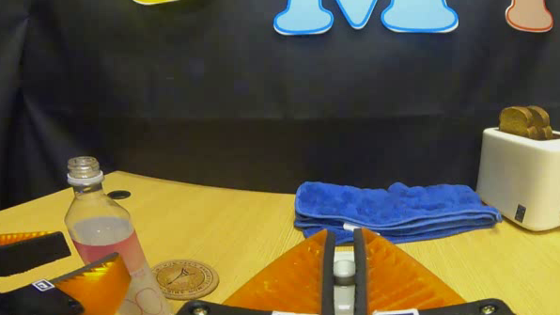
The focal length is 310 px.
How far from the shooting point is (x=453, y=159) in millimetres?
546

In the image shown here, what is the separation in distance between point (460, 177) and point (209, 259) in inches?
20.30

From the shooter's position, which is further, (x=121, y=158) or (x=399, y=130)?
(x=121, y=158)

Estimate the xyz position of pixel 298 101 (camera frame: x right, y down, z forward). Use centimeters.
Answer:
(3.5, -12.6, 58.1)

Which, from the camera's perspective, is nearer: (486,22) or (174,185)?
(486,22)

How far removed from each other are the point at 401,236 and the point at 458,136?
11.06 inches

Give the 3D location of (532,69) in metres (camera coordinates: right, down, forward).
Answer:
(0.545, -0.196, 0.453)

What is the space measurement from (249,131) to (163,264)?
362 mm

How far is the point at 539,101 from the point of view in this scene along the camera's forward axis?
1.530 feet

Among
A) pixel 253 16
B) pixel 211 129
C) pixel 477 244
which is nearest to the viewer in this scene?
pixel 477 244

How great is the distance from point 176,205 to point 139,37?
0.446 m

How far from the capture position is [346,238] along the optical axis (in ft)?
1.359

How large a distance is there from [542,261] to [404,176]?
13.86 inches

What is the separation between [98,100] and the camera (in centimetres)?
69.1

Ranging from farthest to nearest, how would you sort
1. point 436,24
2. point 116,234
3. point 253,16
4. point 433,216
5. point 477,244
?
point 253,16 > point 436,24 > point 433,216 > point 477,244 > point 116,234

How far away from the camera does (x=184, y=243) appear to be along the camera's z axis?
437 mm

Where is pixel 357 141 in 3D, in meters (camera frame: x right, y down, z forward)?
(0.153, -0.034, 0.578)

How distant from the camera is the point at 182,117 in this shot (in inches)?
25.56

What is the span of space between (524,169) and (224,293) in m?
0.457

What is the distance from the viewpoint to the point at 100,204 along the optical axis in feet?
0.678

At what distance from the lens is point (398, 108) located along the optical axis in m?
0.540

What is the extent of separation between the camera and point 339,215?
467 millimetres

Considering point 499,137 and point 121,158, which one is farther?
point 121,158
